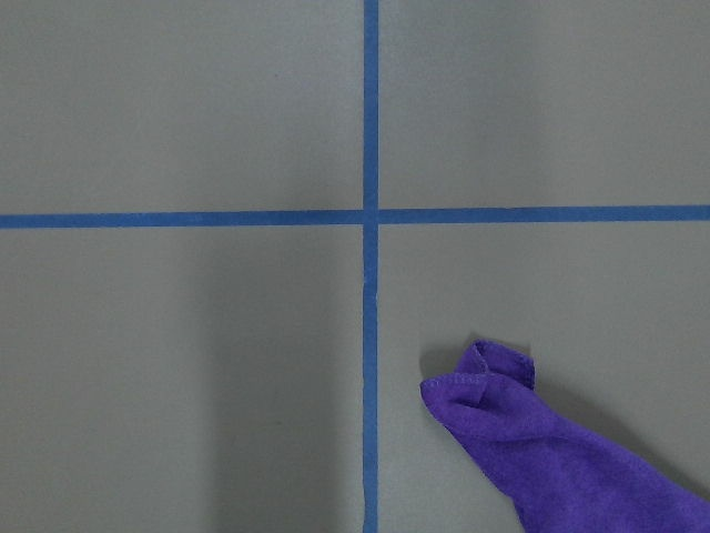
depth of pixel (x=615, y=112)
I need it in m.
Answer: 0.330 m
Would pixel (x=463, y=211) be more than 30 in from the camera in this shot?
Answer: nope
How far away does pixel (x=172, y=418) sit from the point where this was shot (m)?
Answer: 0.351 m
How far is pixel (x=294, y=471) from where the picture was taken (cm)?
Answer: 34.4 cm
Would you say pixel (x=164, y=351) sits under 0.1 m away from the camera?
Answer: nope
